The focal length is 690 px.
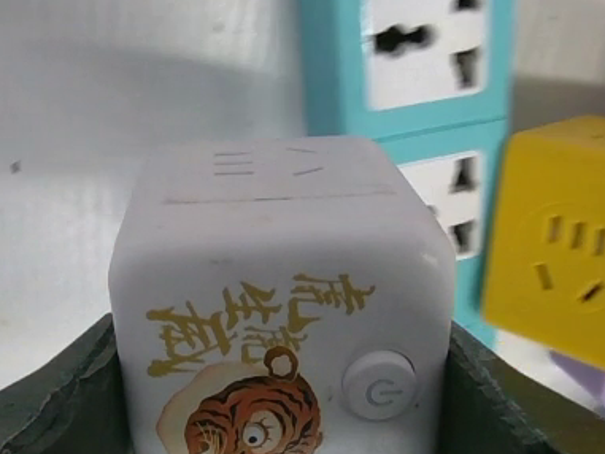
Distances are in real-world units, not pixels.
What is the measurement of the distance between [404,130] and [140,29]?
0.07m

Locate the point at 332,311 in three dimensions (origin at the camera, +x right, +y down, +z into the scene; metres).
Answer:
(0.005, 0.014, 0.110)

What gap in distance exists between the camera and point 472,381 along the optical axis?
10.3 cm

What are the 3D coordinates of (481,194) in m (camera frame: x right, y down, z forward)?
(0.051, -0.009, 0.196)

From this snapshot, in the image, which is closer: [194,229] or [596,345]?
[194,229]

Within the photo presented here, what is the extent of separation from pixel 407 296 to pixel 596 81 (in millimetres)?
157

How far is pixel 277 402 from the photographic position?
11.4 centimetres

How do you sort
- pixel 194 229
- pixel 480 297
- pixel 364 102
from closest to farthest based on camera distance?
pixel 194 229 → pixel 364 102 → pixel 480 297

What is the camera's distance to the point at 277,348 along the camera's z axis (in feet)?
0.36

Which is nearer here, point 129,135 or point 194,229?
point 194,229

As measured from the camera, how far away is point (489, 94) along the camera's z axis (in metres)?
0.18

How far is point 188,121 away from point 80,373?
10.4cm

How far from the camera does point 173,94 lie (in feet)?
0.62

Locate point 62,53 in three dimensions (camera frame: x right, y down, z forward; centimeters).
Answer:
(-6.2, -4.5, 17.8)

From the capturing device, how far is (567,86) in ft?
0.75

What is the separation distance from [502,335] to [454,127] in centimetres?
10.9

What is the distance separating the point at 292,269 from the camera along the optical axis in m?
0.11

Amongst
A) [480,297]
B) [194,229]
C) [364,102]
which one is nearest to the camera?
[194,229]

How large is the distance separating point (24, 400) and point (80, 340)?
0.03 meters

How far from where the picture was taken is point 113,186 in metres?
0.20

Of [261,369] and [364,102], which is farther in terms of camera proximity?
[364,102]

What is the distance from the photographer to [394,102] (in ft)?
0.58

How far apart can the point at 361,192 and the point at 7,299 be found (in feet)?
0.41
